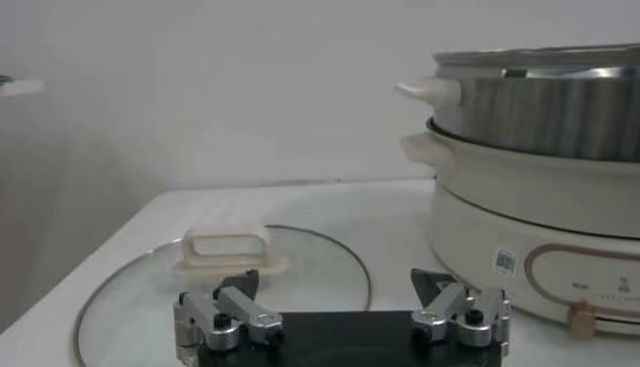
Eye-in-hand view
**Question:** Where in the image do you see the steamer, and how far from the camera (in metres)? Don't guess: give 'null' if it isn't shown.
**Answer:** column 567, row 99, 0.258 meters

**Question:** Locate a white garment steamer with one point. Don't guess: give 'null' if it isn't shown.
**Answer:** null

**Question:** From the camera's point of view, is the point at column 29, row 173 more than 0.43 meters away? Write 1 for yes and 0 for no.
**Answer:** 1

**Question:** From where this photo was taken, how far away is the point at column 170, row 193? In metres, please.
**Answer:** 0.683

